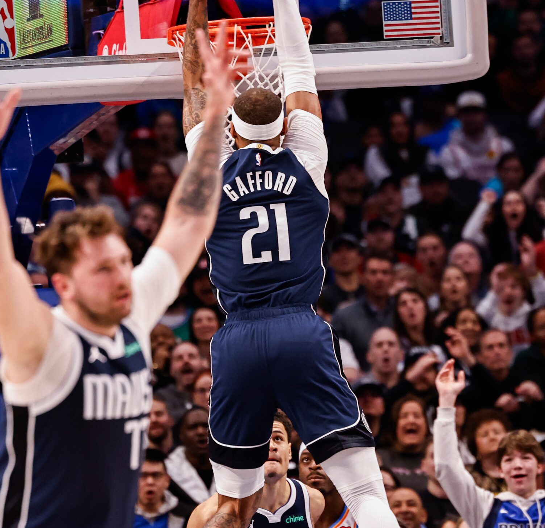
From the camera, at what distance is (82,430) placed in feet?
25.0

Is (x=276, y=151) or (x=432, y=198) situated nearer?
(x=276, y=151)

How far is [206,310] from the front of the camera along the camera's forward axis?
1943 centimetres

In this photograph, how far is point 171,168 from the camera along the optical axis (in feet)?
77.6

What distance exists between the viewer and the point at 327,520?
1451cm

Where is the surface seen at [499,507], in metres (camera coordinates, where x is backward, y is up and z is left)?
(-14.37, -1.55, -1.44)

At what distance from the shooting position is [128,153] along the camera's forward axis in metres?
24.5

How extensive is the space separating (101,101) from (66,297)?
14.6 feet

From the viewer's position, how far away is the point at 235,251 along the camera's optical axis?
36.4ft

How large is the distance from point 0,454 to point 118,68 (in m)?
4.38

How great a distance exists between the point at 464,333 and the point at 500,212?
3176mm

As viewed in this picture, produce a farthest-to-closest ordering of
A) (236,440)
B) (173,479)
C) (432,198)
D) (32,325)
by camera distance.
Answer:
(432,198)
(173,479)
(236,440)
(32,325)

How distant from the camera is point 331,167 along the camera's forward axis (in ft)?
80.4

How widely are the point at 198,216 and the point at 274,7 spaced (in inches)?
151

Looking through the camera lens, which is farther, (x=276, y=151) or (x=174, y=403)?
(x=174, y=403)

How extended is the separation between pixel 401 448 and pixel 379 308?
2.98 metres

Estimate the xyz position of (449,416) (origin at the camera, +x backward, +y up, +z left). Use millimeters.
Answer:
(-14095, -950, -1101)

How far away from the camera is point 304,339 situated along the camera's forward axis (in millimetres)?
10786

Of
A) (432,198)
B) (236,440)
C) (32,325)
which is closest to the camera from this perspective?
(32,325)

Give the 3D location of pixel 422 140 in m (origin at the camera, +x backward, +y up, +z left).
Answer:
(-25.23, 1.37, -1.68)

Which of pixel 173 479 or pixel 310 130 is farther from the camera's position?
pixel 173 479

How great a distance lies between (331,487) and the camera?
583 inches

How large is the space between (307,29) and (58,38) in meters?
1.36
